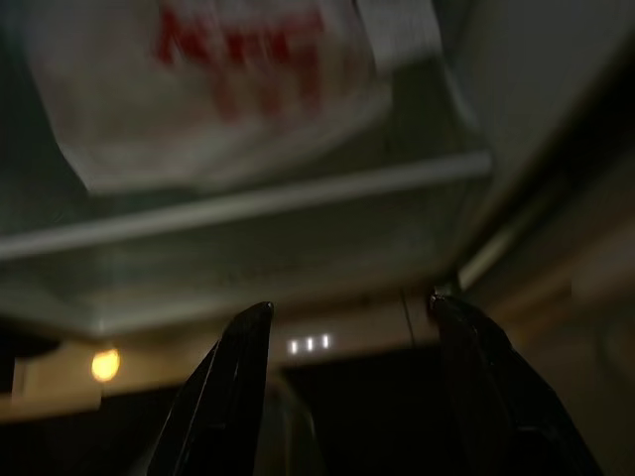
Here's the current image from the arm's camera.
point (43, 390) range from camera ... 52.1 centimeters
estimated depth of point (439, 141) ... 32.2 centimeters
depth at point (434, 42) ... 27.0 centimeters
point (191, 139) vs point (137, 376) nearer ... point (191, 139)
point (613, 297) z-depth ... 19.3 centimeters
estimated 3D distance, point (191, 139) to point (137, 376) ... 37.7 centimeters
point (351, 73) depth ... 26.5 centimeters
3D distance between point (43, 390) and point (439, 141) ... 56.9 centimeters
